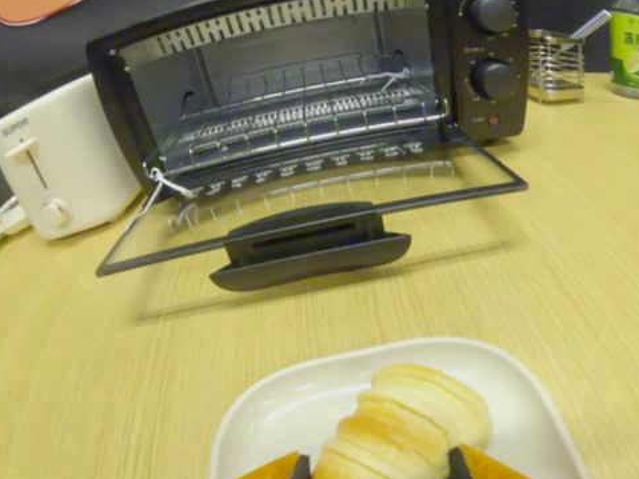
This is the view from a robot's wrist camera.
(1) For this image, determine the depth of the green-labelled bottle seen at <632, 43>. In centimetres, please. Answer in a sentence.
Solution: Looking through the camera, the green-labelled bottle seen at <632, 43> is about 40 centimetres away.
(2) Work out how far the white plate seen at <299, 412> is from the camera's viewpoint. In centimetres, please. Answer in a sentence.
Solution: The estimated depth of the white plate seen at <299, 412> from the camera is 18 centimetres.
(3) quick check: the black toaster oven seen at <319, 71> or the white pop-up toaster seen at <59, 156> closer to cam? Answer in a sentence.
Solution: Weighing the black toaster oven seen at <319, 71> against the white pop-up toaster seen at <59, 156> for camera distance, the nearer is the white pop-up toaster.
